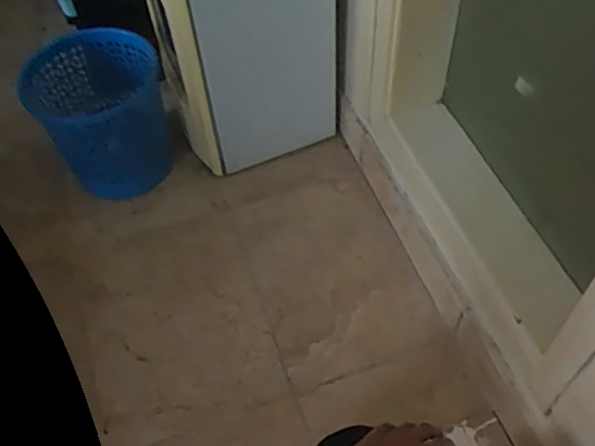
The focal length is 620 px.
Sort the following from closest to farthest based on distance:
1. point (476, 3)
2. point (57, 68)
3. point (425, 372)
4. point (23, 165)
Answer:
point (476, 3)
point (425, 372)
point (57, 68)
point (23, 165)

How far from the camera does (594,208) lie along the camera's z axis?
0.976 meters

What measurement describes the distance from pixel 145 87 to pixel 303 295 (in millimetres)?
563

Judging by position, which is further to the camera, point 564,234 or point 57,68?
point 57,68

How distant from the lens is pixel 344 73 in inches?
47.98

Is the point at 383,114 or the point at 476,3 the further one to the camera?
the point at 383,114

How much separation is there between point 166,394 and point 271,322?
8.34 inches

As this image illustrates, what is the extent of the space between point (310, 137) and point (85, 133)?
18.09 inches

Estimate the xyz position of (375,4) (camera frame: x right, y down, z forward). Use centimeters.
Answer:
(13.4, -37.6, 106.6)

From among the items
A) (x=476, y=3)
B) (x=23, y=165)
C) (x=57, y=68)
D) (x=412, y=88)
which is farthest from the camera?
(x=23, y=165)

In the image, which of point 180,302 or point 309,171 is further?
point 309,171

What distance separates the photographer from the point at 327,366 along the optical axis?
1.014m

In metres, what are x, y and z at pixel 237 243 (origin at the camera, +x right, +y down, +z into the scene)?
(-0.114, 0.040, 1.183)

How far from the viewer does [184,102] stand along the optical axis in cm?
125.9

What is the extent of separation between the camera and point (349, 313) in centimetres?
108.6

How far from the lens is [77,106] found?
129.5 cm

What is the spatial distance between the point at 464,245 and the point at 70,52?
823 millimetres

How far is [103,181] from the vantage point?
121.7cm

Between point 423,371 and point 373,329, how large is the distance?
11.0 centimetres

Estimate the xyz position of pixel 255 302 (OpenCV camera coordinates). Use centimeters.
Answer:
(-7.6, 14.3, 110.7)

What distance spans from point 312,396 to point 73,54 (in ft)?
2.589

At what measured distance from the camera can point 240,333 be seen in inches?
42.32

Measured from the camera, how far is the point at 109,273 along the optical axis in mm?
1151
